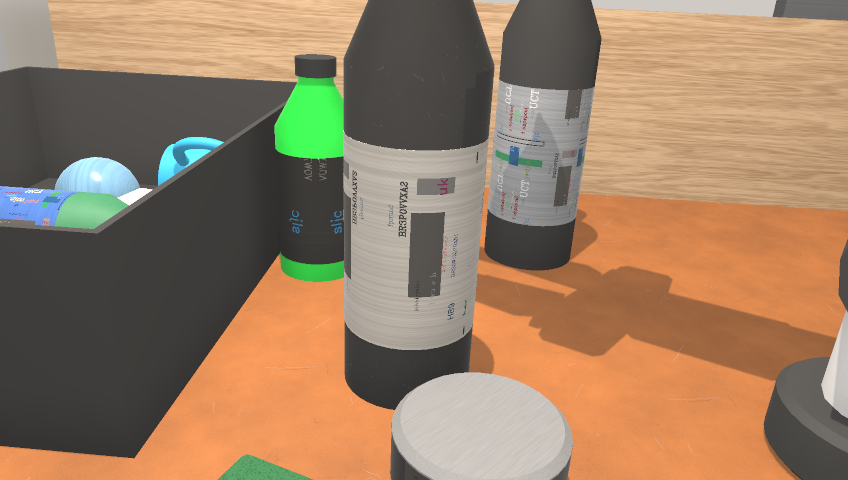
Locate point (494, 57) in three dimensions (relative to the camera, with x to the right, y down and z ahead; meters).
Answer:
(0.096, -0.249, 0.883)

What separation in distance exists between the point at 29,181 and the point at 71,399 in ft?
1.491

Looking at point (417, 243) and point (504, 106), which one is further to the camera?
point (504, 106)

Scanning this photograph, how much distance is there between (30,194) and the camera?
0.464 meters

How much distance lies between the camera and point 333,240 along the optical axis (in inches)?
19.52

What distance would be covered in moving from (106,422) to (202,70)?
2.321 feet

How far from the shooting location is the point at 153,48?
35.83 inches

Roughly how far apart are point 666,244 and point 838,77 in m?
0.467

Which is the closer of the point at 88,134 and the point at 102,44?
the point at 88,134

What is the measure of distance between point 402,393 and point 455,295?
2.52 inches

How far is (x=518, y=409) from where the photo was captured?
312 millimetres

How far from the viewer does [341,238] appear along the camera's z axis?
49.9 centimetres

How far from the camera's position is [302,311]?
1.513 feet

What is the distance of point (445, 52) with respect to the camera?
293 mm

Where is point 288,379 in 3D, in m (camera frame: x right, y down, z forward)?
(-0.081, 0.083, 0.385)

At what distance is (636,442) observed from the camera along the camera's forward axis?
1.137ft

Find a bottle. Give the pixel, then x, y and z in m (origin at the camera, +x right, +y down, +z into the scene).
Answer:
[311,173], at (-0.082, -0.048, 0.471)

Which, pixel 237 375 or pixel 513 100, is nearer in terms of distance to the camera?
pixel 237 375
